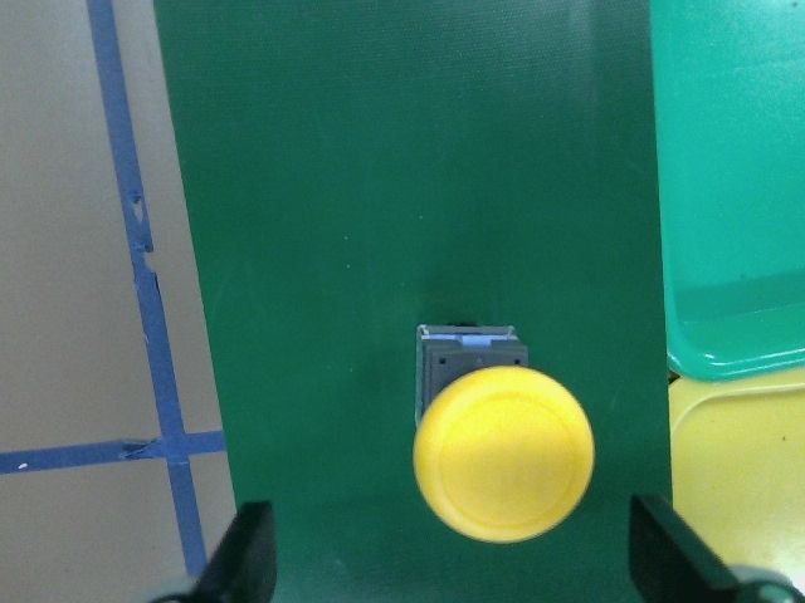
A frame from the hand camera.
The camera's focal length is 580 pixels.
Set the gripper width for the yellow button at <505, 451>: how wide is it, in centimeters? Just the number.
4.2
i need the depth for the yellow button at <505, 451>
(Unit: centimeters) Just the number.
13.4
